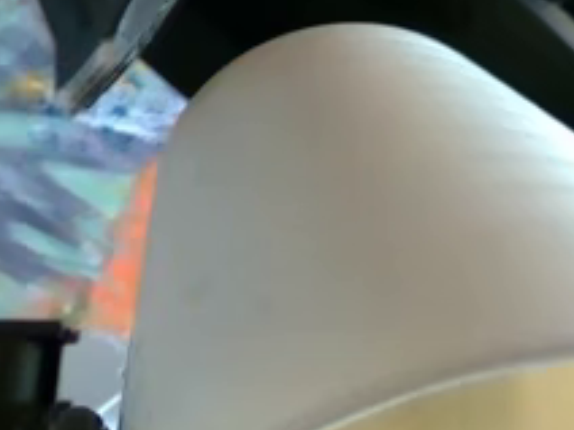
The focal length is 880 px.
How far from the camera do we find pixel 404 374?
0.064 meters

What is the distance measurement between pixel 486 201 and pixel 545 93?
12.0 centimetres

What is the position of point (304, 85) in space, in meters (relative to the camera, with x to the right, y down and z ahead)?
(0.002, -0.016, 0.111)

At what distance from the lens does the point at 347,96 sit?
0.105m

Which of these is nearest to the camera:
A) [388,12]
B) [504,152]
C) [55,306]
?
[504,152]

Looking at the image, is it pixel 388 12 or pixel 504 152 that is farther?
pixel 388 12

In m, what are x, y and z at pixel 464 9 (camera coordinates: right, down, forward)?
(0.035, -0.042, 0.184)

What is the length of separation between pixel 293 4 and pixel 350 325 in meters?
0.136

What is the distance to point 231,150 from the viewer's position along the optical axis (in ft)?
0.346

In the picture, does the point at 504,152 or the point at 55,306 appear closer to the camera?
the point at 504,152

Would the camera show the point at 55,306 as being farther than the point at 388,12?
Yes

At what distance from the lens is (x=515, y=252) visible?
0.238 ft

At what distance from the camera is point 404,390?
0.210ft

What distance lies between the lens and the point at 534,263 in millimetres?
71

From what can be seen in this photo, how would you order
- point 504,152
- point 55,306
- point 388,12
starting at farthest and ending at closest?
point 55,306 → point 388,12 → point 504,152

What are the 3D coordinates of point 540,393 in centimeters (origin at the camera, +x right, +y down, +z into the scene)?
(2.8, 2.0, 11.0)

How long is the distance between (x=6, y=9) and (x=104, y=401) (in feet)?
1.929

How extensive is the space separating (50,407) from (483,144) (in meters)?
0.416

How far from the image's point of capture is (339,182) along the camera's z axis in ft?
0.288

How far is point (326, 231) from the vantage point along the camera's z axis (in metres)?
0.082

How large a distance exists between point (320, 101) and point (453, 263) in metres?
0.038

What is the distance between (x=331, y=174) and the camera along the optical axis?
0.294ft
